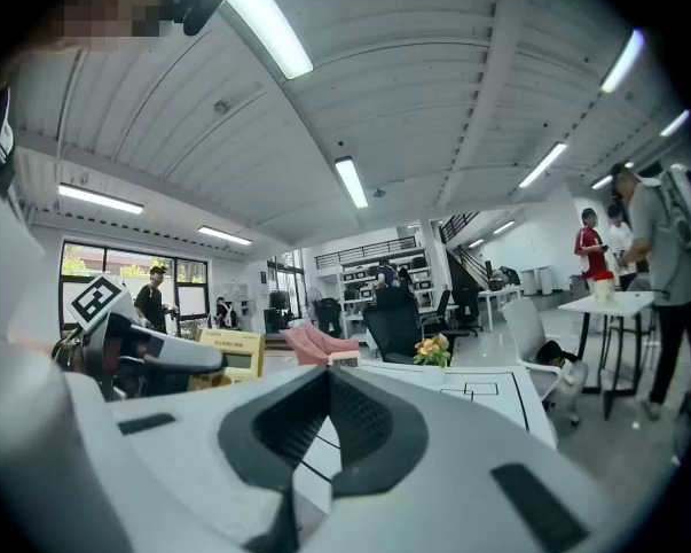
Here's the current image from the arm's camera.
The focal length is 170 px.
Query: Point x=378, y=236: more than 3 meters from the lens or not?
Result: yes
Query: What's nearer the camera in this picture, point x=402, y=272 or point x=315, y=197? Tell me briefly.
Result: Looks like point x=402, y=272.
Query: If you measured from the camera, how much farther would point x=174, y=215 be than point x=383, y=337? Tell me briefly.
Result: by 0.93 meters
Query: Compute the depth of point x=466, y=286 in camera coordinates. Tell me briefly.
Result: 2.95 meters from the camera.
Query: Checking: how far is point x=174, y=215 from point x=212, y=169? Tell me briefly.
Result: About 1.47 meters, straight-line.
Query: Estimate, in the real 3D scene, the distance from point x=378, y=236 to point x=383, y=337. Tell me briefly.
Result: Looks like 4.46 meters.
